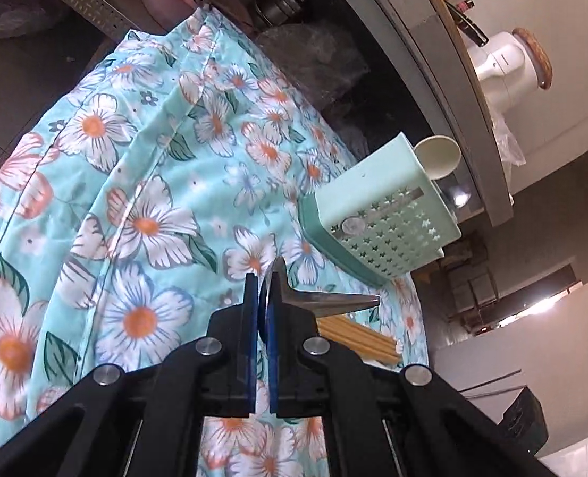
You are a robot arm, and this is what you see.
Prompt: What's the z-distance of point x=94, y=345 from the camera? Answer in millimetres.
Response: 138 millimetres

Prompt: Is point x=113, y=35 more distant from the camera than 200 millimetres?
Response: Yes

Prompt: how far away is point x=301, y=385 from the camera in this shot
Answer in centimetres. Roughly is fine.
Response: 7 centimetres

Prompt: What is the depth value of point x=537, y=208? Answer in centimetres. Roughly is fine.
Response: 373 centimetres

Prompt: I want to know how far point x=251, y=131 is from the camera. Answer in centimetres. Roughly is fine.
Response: 33 centimetres

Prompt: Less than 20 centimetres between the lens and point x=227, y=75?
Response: No

